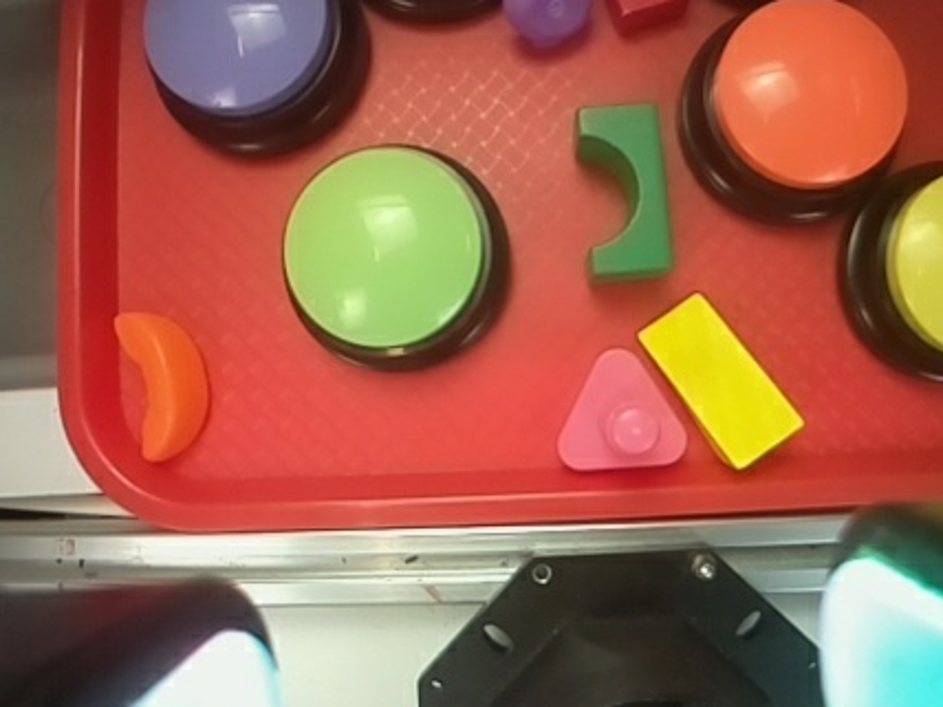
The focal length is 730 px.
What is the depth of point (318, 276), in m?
0.267
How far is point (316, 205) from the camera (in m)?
0.267
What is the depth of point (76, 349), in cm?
28.6
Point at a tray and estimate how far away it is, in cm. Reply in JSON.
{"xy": [316, 441], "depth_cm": 29.5}
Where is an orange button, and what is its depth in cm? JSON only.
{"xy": [809, 75], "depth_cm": 25.8}
